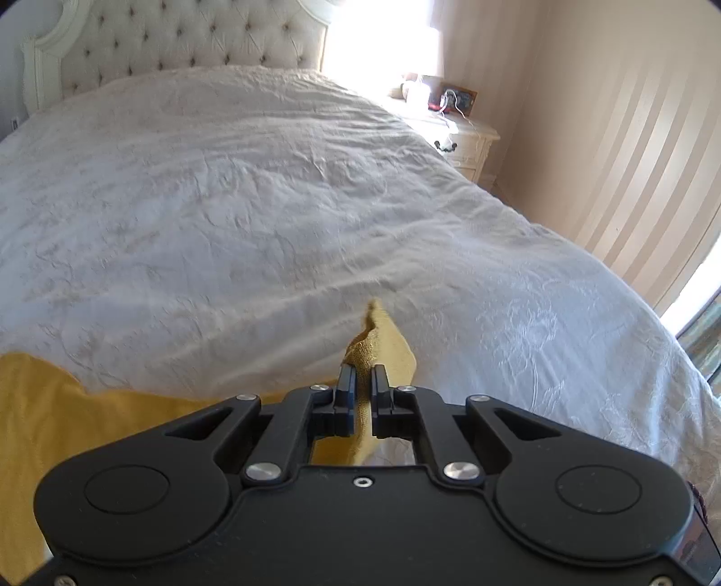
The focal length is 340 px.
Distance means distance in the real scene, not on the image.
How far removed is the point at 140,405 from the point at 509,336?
332mm

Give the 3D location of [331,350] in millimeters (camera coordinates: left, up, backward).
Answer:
(28, -45, -272)

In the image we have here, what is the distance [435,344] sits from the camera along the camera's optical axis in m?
0.251

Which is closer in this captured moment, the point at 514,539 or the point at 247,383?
the point at 514,539

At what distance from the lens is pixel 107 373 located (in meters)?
0.261

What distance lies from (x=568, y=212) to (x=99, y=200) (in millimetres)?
1614

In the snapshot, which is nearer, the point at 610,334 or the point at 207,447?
the point at 207,447

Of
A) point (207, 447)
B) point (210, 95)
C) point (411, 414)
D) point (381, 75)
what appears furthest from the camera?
point (381, 75)

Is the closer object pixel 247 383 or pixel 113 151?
pixel 247 383

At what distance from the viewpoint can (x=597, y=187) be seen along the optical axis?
1042mm

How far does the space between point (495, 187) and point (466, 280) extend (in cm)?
185.1

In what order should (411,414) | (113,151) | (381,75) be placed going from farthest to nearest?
(381,75)
(113,151)
(411,414)

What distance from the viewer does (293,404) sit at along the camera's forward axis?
87mm

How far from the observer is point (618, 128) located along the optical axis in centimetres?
87.1

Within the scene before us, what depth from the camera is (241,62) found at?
1114mm

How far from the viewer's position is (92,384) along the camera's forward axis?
9.71 inches

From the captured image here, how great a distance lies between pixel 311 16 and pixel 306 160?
3.332 ft

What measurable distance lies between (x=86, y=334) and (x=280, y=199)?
1.185 feet

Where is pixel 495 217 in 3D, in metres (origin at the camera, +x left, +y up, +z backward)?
(-0.199, 0.122, -0.477)

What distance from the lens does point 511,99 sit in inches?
60.26

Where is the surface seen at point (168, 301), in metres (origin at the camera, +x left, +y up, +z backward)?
(0.227, -0.006, -0.336)

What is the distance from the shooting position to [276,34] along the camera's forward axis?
41.98 inches

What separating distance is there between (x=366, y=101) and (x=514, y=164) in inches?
42.75
